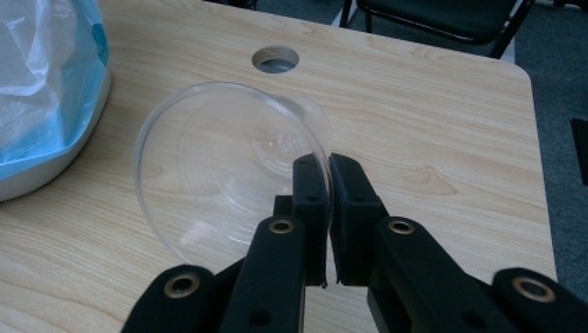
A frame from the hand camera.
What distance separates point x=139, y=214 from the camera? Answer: 210 mm
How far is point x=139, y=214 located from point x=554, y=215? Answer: 1103 mm
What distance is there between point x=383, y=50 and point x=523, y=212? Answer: 206 mm
